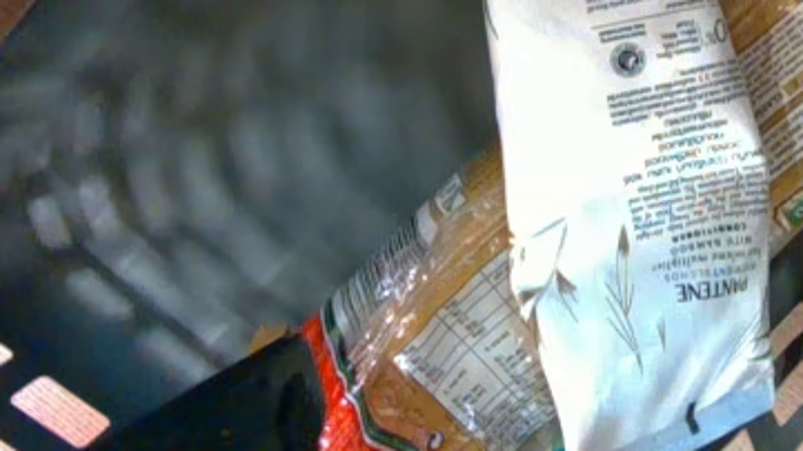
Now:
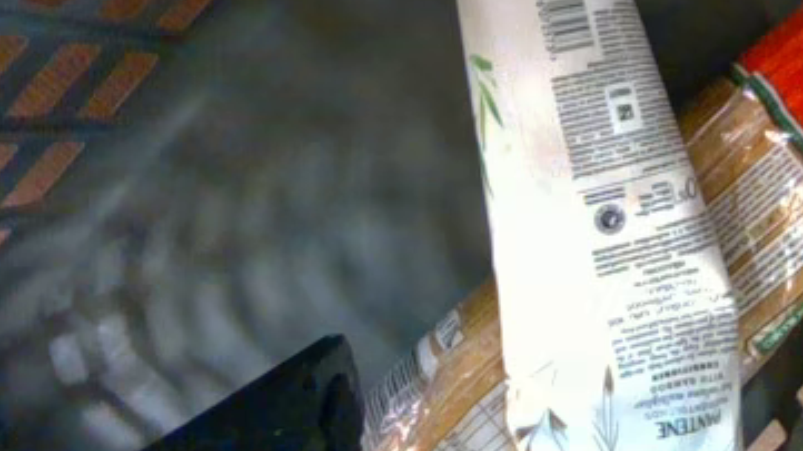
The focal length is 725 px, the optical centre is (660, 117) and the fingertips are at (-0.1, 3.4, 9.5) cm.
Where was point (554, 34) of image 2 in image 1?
out of view
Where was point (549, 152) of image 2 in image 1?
out of view
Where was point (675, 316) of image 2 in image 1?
[698, 174]
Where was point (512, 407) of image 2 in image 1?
[516, 268]
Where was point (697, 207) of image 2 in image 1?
[726, 53]
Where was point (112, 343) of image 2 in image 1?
[95, 207]
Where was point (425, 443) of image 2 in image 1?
[424, 310]
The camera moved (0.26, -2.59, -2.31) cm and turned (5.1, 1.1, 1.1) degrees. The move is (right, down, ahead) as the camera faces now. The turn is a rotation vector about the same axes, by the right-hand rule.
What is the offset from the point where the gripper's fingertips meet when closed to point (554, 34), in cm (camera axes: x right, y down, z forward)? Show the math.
In image 1: out of view, so can't triangulate
Estimated depth ≈ 19.8 cm
Right of the camera = (x - centre x) · depth / focal length = (554 - 660) · 19.8 / 725 = -2.9 cm
Down from the camera = (y - centre y) · depth / focal length = (34 - 117) · 19.8 / 725 = -2.3 cm
From the fingertips = (right, down, depth) - fingertips = (-2.9, -2.3, 19.8) - (-0.1, 3.4, 9.5) = (-2.8, -5.7, 10.3) cm
Would the fingertips close on that exact spot? no
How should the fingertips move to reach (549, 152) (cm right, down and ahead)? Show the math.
In image 1: out of view, so can't triangulate
Estimated depth ≈ 19.7 cm
Right of the camera = (x - centre x) · depth / focal length = (549 - 660) · 19.7 / 725 = -3.0 cm
Down from the camera = (y - centre y) · depth / focal length = (152 - 117) · 19.7 / 725 = 1.0 cm
From the fingertips = (right, down, depth) - fingertips = (-3.0, 1.0, 19.7) - (-0.1, 3.4, 9.5) = (-2.9, -2.4, 10.2) cm
Would the fingertips close on that exact spot? no
